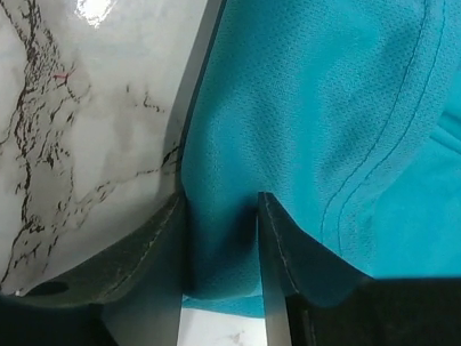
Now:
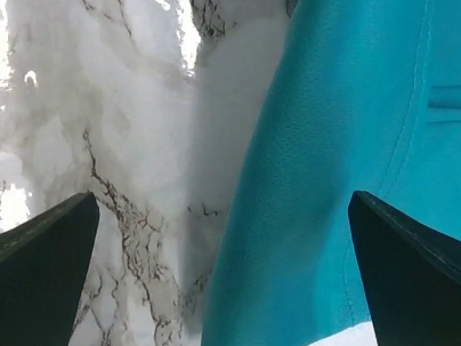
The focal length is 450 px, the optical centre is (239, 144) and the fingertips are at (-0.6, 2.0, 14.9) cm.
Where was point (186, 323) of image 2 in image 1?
[64, 238]
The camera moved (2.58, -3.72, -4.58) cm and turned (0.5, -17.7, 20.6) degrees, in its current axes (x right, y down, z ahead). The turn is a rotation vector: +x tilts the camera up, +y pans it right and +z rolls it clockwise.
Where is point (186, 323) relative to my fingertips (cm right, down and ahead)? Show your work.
Match in image 1: (64, 238)
Lens distortion: small
With the camera's turn undone = (64, 238) rotated by (-0.5, 17.7, -20.6) degrees = (250, 265)
Shift in x = 250 − 186 = 64 px
Pixels from centre = 250 − 239 = 11 px
Depth = (focal length × move right − pixels from centre × move ahead) / shift = (450 × 2.58 − 11 × (-4.58)) / 64 = (1161 − (-50.38)) / 64 = 1211.38 / 64 = 18.9 cm
Right of the camera = (x − centre x) × depth / focal length = (186 − 239) × 18.9 / 450 = -2.2 cm
Down from the camera = (y − centre y) × depth / focal length = (323 − 144) × 18.9 / 450 = 7.5 cm
Offset = (right, down, depth) − fingertips = (-2.2, 7.5, 18.9) − (-0.6, 2.0, 14.9) = (-1.6, 5.5, 4.0) cm
Between the fingers? no
